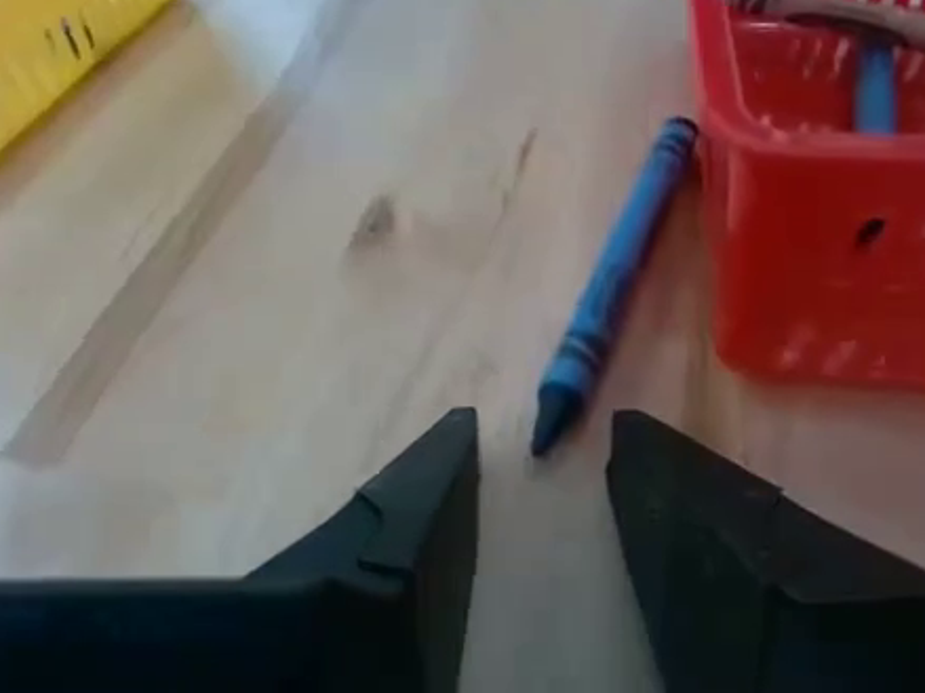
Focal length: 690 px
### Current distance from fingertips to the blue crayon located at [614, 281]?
The gap from the gripper tips to the blue crayon located at [614, 281] is around 34 millimeters.

